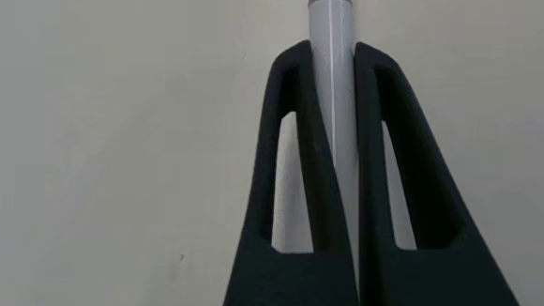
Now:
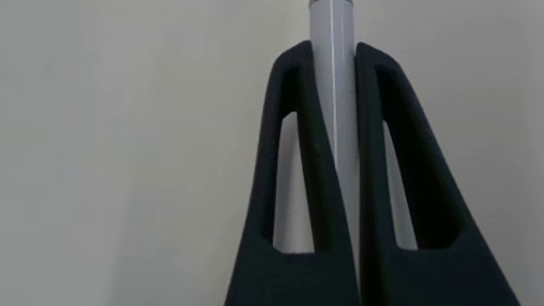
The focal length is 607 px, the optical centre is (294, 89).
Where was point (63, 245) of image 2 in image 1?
out of view
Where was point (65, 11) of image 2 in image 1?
out of view
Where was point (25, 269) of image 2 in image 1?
out of view
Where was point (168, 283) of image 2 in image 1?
out of view
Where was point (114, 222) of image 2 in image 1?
out of view
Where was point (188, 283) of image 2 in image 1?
out of view
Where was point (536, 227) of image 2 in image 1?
out of view
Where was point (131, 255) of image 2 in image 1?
out of view
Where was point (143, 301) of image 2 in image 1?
out of view
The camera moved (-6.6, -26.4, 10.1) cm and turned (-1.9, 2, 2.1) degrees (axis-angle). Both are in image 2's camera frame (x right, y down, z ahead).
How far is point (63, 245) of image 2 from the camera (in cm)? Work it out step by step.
In image 1: out of view, so can't triangulate
Depth by eye ≈ 13.3 cm
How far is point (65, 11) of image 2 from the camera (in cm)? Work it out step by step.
In image 1: out of view, so can't triangulate
Depth by eye ≈ 15.3 cm
